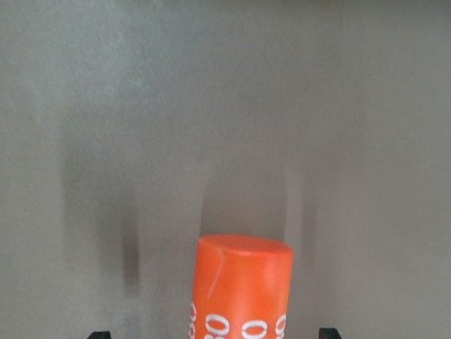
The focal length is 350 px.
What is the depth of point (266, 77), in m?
0.184
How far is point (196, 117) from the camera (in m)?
0.179
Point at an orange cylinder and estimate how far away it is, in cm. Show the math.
Position in the image: (243, 271)
Edges: (190, 323), (283, 333)
Size in the image = √((283 - 190)² + (333 - 323)²) = 94 px
Physical size ≈ 4.3 cm
Distance from the camera = focal length · physical size / size in the image = 350 · 4.3 / 94 = 16.0 cm
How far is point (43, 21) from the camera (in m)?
0.163
